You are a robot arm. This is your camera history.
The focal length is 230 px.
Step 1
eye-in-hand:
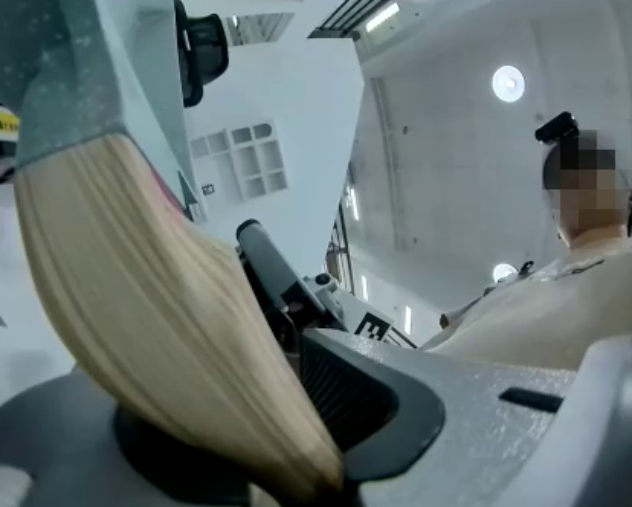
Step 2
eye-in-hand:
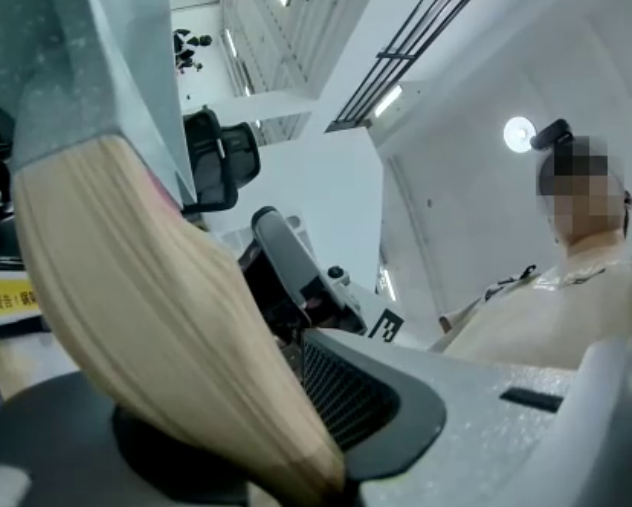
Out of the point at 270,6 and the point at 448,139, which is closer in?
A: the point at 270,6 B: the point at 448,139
A: the point at 270,6
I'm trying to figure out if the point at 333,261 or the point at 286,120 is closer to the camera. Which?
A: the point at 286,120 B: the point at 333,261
B: the point at 333,261
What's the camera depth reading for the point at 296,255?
0.2 m.
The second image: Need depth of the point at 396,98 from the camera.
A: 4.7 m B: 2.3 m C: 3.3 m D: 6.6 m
A: 4.7 m
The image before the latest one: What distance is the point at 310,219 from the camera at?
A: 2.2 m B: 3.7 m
B: 3.7 m
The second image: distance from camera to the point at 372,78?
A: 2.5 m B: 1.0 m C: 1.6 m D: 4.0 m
A: 2.5 m
